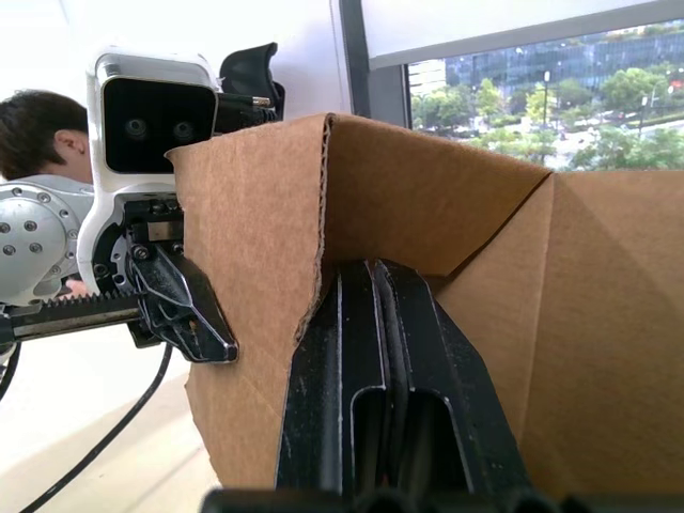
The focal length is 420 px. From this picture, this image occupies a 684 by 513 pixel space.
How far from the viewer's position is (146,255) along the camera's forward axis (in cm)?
16.3

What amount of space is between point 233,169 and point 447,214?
53mm

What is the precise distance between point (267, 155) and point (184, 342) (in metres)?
0.076

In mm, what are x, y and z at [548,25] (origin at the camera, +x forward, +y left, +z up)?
(751, -380, 420)

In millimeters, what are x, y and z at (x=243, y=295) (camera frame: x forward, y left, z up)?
(105, 24, -10)

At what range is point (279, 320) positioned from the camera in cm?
8.6

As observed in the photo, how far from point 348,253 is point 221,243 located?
4.4cm

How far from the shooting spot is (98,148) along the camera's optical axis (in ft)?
0.517

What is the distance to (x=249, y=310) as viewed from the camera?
0.102m

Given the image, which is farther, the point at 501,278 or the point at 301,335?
the point at 501,278

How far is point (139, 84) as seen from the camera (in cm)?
15.1

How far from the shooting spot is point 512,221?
0.103 metres

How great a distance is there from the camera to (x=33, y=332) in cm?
15.7

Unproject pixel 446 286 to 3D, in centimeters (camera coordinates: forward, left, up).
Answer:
(11.0, -2.8, -0.8)

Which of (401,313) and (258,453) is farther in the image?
(258,453)

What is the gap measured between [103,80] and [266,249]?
0.106m

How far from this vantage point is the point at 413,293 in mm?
75

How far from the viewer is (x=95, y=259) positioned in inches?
6.76

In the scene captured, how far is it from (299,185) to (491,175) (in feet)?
0.148

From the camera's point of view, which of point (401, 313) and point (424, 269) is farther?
point (424, 269)

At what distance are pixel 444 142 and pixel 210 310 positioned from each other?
0.079m
